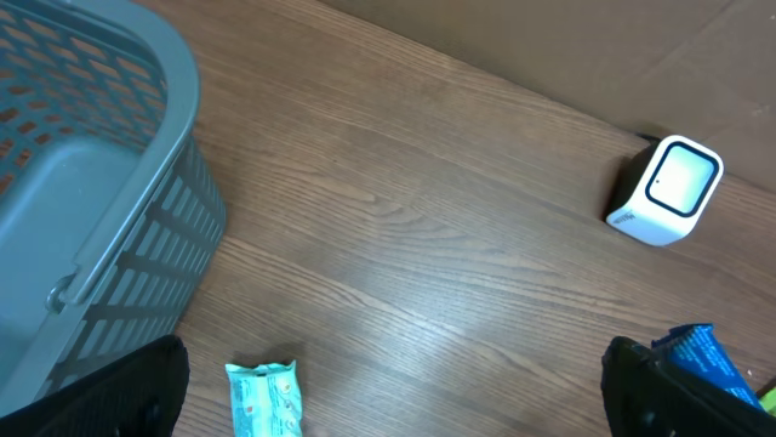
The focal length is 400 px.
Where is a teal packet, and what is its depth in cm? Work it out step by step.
Position in the image: (264, 387)
Opposite edges: (232, 401), (299, 399)
Apparent size = √((299 - 232)² + (401 - 399)²) = 67 px
Actual size ≈ 7.1 cm
Distance = focal length × actual size / apparent size = 400 × 7.1 / 67 = 42.4 cm
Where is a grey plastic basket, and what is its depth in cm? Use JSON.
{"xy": [114, 213], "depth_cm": 21.4}
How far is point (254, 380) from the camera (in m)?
0.41
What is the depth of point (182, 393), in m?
0.09
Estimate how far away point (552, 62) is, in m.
0.55
